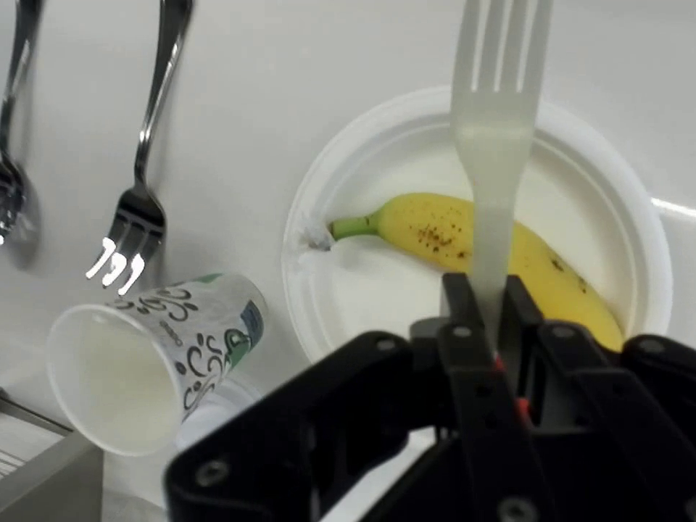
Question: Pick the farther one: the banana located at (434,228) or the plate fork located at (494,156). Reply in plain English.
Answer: The banana.

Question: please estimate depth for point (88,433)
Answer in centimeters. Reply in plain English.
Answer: That's 31cm.

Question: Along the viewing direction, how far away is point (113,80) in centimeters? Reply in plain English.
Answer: That's 38cm.

